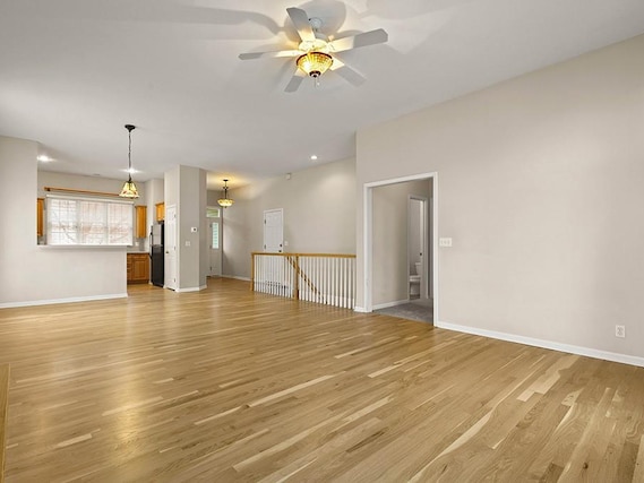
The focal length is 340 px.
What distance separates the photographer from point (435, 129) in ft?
15.5

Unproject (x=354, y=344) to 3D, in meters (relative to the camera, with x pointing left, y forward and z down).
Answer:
(-0.36, 3.86, 1.15)

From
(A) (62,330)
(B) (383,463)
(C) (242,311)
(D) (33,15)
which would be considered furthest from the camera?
(C) (242,311)

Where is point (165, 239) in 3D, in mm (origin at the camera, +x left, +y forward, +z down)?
(4111, 8848, -60)

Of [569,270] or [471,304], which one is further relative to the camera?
[471,304]

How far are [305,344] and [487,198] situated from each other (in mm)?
2803

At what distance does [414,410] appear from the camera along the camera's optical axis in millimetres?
2351

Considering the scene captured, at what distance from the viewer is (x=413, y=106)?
477cm

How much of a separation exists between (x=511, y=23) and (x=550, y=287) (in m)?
2.63

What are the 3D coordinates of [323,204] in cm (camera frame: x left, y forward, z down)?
(-1, 837, -91)

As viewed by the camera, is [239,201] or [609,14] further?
[239,201]

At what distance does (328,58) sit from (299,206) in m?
6.04

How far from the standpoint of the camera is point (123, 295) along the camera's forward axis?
23.5 feet

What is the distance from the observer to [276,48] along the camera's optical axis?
330 centimetres

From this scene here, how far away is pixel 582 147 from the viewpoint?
3.62 metres

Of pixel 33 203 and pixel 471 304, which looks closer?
pixel 471 304

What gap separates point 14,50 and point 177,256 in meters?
5.37

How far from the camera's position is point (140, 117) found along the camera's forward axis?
4.95 m

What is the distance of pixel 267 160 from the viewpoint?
776 centimetres

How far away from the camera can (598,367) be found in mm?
3259

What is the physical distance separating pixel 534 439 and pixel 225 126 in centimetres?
530

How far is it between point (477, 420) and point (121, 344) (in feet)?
11.7

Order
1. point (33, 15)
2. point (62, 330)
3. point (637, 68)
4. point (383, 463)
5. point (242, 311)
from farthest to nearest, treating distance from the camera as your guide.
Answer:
1. point (242, 311)
2. point (62, 330)
3. point (637, 68)
4. point (33, 15)
5. point (383, 463)
